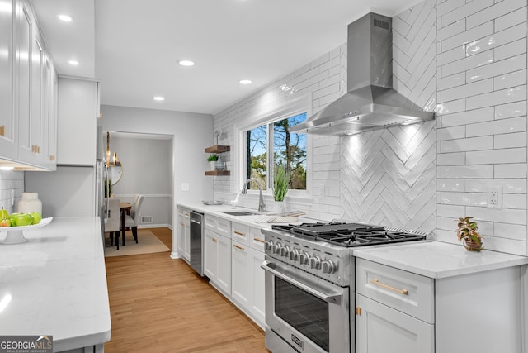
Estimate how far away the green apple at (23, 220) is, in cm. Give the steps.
Edge pixels: (11, 219), (33, 219)
Real size ≈ 12.9 cm
Size in the image = 33 - 11 = 22 px
Focal length ≈ 360 px
Depth = focal length × real size / size in the image = 360 × 12.9 / 22 = 211.1 cm
